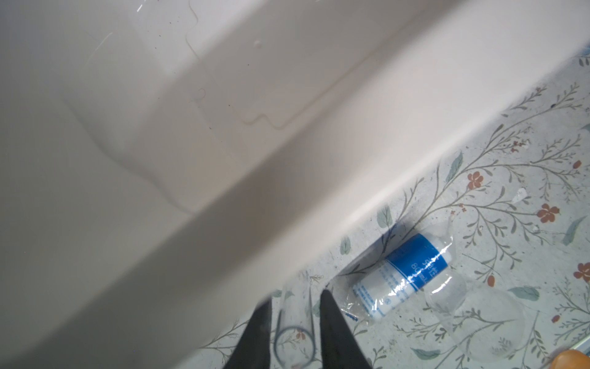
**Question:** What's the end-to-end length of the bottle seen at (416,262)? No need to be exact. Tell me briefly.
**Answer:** Around 107 millimeters, longest side.

